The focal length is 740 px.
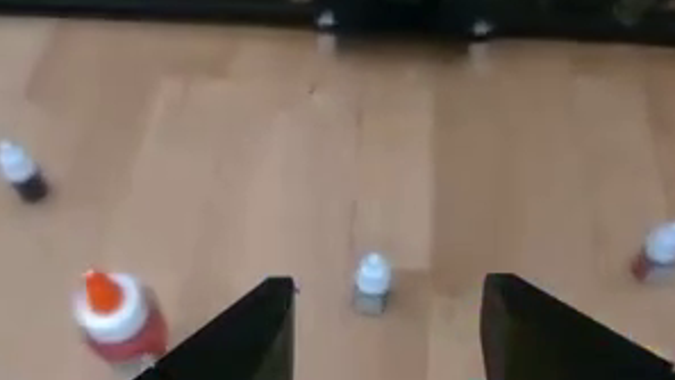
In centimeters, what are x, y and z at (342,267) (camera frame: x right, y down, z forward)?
(0.2, 4.5, 43.5)

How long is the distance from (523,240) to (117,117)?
0.28 m

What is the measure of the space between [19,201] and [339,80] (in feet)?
0.75

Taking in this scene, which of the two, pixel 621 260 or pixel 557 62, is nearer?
pixel 621 260

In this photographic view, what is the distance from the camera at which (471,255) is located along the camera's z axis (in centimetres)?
43.7

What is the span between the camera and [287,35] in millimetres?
549

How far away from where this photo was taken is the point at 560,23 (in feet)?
1.74

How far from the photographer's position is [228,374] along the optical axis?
7.1 cm

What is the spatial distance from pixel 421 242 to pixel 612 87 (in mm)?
189

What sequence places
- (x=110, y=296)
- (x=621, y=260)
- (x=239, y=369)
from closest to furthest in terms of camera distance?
(x=239, y=369) < (x=110, y=296) < (x=621, y=260)

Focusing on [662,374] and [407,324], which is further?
[407,324]

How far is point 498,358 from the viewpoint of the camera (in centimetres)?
9.8

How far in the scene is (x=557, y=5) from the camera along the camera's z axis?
0.53m

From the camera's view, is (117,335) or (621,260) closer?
(117,335)

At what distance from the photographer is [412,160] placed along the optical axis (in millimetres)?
479

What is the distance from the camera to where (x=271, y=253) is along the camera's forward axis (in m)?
0.44

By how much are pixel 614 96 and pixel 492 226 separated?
0.14m

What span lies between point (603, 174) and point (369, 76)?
17.1 centimetres

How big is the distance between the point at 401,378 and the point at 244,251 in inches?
4.72

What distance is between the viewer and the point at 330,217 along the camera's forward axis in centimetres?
45.6

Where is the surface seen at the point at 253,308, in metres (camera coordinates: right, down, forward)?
(-0.010, 0.014, 0.090)

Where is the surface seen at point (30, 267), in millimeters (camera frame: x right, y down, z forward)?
(-183, 46, 436)

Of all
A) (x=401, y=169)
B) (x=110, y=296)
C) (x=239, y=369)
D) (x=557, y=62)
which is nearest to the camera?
(x=239, y=369)
